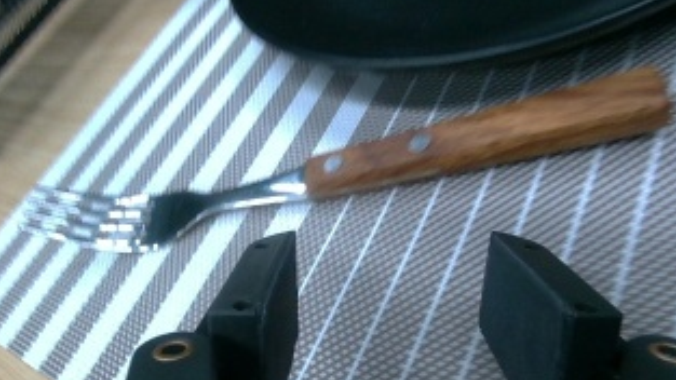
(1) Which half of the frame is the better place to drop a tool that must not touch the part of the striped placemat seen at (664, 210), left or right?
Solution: Left
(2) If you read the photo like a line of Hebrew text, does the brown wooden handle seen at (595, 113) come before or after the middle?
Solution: Before
